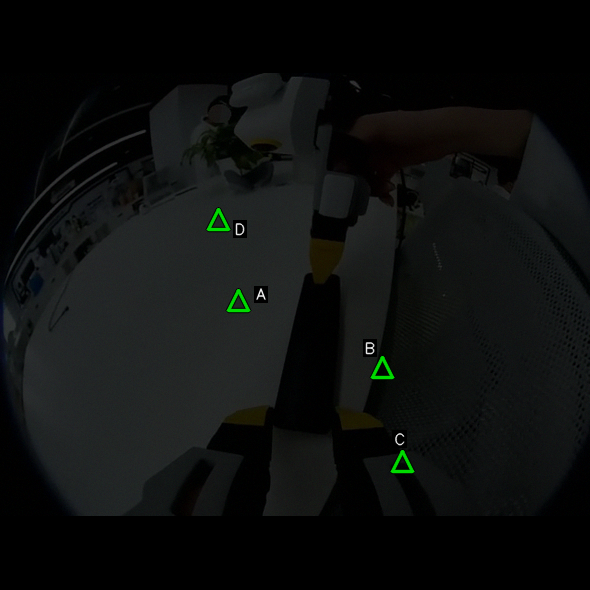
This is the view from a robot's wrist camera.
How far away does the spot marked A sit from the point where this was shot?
about 0.195 m

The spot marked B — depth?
about 0.150 m

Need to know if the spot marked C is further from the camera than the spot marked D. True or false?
false

